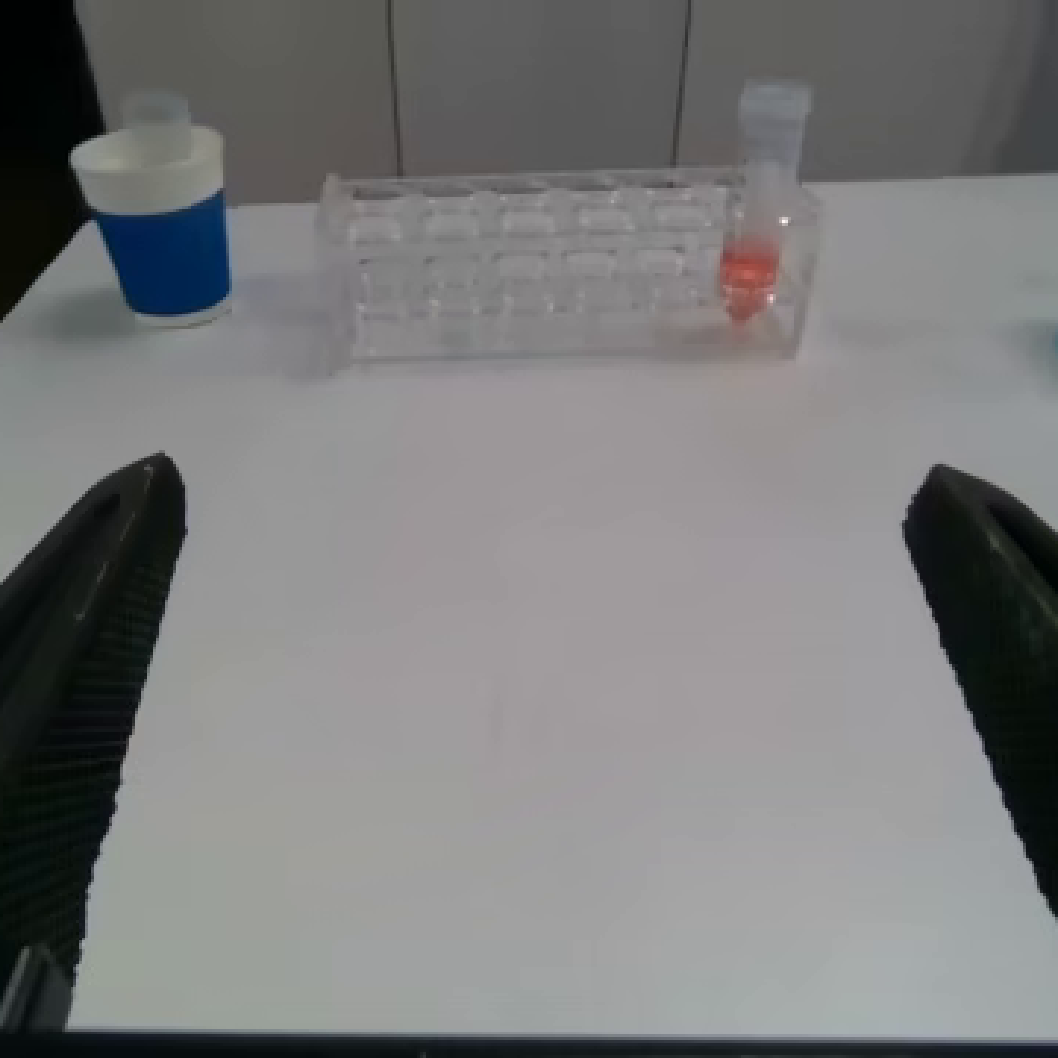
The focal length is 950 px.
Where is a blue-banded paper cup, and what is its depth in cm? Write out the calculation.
Pixel: (163, 186)
Endpoints: (145, 126), (158, 323)
Apparent size = sqrt((158 - 145)^2 + (323 - 126)^2) = 197 px
Actual size ≈ 10.5 cm
Distance = focal length * actual size / apparent size = 950 * 10.5 / 197 = 50.6 cm
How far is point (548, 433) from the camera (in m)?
0.43
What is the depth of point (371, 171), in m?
1.33
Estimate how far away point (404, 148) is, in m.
1.33
